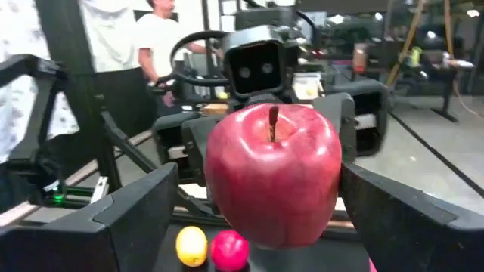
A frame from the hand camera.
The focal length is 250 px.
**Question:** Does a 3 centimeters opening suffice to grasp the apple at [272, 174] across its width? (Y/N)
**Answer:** N

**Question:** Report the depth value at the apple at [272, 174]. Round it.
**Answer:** around 0.09 meters

